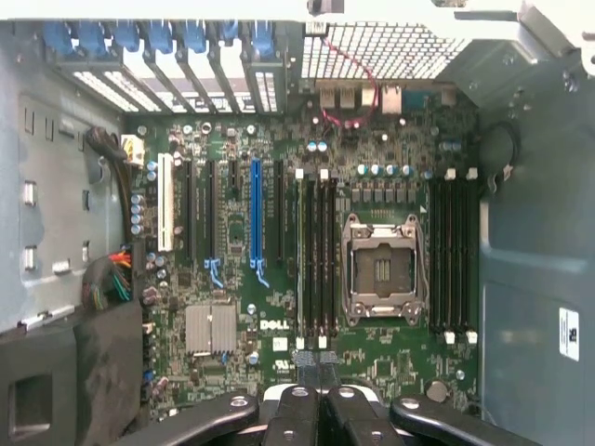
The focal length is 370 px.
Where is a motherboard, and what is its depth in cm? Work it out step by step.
Position in the image: (300, 234)
Opposite edges: (147, 258), (477, 249)
Apparent size = √((477 − 147)² + (258 − 249)²) = 330 px
Physical size ≈ 30.9 cm
Depth = focal length × physical size / apparent size = 370 × 30.9 / 330 = 34.6 cm
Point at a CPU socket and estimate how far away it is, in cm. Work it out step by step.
Position in the image: (385, 282)
Opposite edges: (384, 224), (384, 317)
Apparent size = 317 − 224 = 93 px
Physical size ≈ 8.7 cm
Depth = focal length × physical size / apparent size = 370 × 8.7 / 93 = 34.6 cm
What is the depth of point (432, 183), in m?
0.343
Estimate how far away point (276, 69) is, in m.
0.240
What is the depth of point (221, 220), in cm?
34.2
